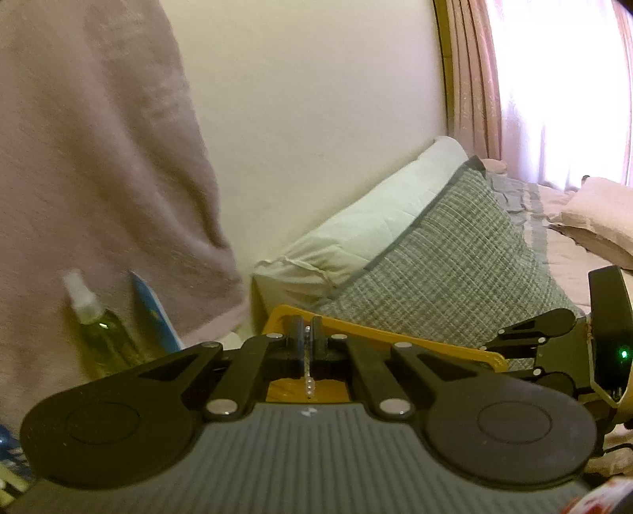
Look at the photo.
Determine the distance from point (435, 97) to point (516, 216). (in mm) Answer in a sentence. The actual distance between point (435, 97) and point (516, 216) is close to 869 millimetres.
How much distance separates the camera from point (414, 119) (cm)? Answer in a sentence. The depth of point (414, 119) is 110.0 centimetres.
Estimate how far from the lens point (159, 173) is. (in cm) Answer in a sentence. Point (159, 173) appears at a camera distance of 27.1 centimetres.
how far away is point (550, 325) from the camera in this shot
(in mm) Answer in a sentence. The z-distance from the camera to point (550, 325) is 196 millimetres.
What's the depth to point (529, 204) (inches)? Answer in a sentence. From the viewpoint of this photo, point (529, 204) is 42.2 inches away.
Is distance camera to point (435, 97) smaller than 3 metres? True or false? True
